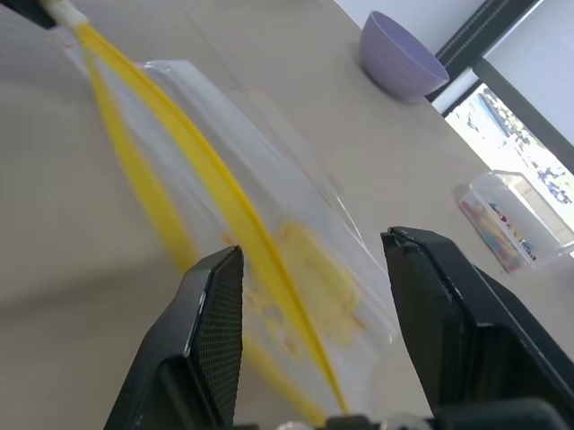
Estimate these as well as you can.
> Kindly provide the distance between pixel [268, 95] and pixel [203, 19]. Use metres. Digits only.
0.093
> please estimate depth for pixel [407, 302]
Use metres. Digits only.
0.080
> For this image, is the camera closer to pixel [484, 287] or not, when compared with pixel [203, 19]?
yes
> Please compute the straight-line distance between pixel [407, 302] and pixel [469, 294]. Use metres. Digits only.
0.019
